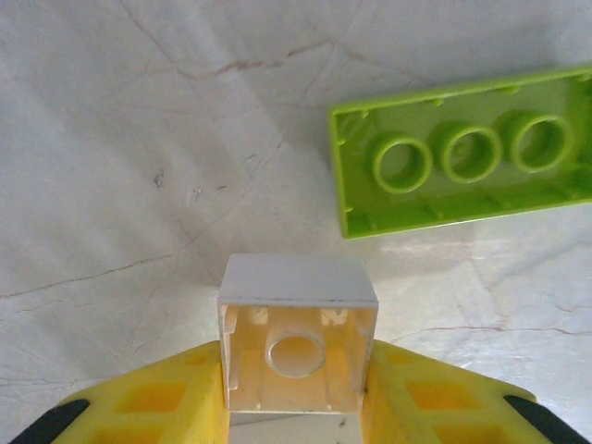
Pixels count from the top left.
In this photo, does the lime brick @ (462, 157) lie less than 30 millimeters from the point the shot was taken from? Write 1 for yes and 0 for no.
0
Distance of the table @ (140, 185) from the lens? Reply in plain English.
The distance between the lens and the table @ (140, 185) is 96 millimeters.
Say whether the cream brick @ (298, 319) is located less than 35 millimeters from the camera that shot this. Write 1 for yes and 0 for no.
0
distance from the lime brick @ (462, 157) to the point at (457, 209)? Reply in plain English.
Taking depth into account, the lime brick @ (462, 157) and the point at (457, 209) are 13 millimeters apart.
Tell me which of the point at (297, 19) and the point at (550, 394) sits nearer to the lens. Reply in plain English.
Between the point at (550, 394) and the point at (297, 19), the nearer to the camera turns out to be the point at (297, 19).
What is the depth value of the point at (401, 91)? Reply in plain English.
The distance from the camera to the point at (401, 91) comes out to 88 millimeters.
